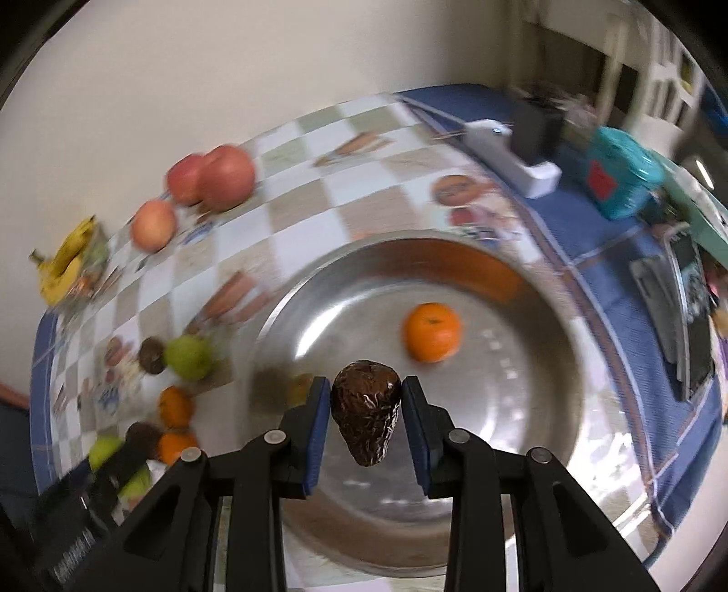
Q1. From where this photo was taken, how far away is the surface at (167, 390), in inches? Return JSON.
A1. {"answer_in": 7.6}

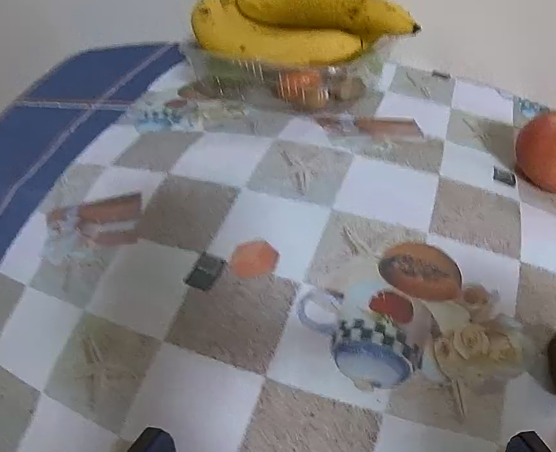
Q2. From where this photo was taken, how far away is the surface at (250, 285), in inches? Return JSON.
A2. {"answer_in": 9.5}

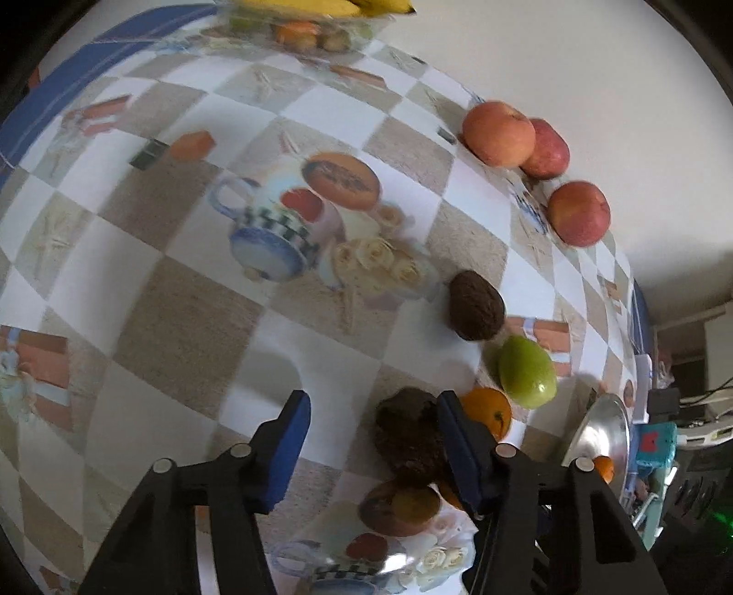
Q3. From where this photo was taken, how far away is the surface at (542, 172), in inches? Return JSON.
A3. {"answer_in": 9.6}

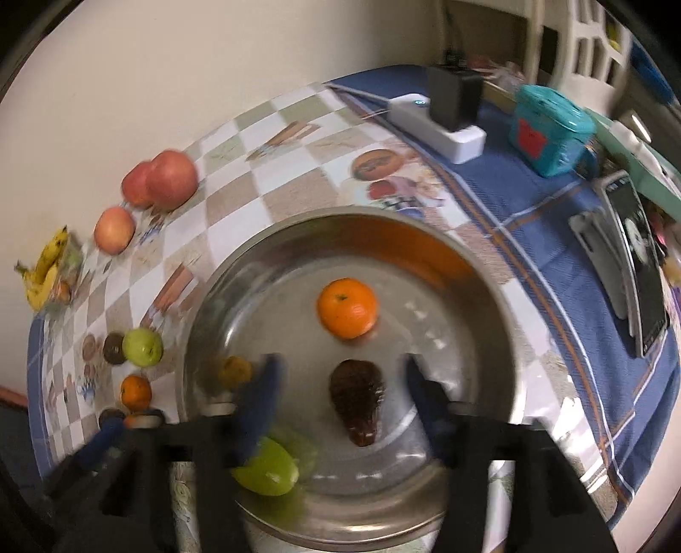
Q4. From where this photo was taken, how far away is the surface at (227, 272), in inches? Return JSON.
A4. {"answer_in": 7.5}

